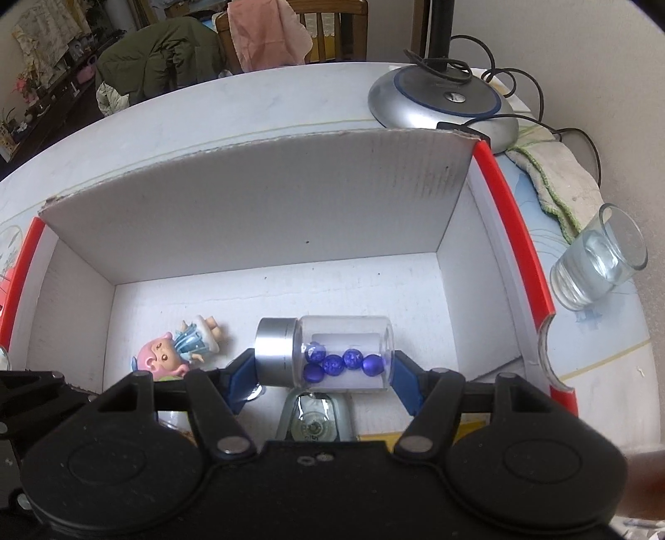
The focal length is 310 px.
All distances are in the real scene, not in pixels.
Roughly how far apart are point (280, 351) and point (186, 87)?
1.210 m

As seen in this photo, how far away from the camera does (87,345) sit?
18.5cm

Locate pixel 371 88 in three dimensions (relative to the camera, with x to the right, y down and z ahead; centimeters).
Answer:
(5.5, -24.0, 32.5)

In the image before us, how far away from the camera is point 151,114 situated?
0.369m

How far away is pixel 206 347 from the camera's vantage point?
18.4 cm

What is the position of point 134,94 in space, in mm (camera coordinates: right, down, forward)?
(-761, -747, 875)

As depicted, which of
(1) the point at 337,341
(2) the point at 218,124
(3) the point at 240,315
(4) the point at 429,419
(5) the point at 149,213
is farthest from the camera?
(2) the point at 218,124

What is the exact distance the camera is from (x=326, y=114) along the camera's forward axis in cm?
31.8

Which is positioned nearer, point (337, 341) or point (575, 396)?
point (575, 396)

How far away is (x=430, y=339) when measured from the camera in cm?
19.8

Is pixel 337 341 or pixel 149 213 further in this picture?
pixel 149 213

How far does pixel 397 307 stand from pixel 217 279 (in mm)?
135

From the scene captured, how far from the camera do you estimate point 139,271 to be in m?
0.218

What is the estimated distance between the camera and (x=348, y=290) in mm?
216

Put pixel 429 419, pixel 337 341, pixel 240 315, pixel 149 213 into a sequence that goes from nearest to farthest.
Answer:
pixel 429 419 < pixel 337 341 < pixel 149 213 < pixel 240 315

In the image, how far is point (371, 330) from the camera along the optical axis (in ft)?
0.457

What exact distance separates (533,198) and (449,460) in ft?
0.961

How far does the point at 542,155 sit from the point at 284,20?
85.4 centimetres

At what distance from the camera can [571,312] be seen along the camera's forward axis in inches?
7.74

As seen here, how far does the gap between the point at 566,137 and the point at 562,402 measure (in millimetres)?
441

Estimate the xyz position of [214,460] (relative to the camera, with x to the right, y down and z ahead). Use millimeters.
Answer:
(-22, 34, 50)

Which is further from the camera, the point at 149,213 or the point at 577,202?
the point at 577,202

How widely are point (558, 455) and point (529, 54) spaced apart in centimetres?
58.9
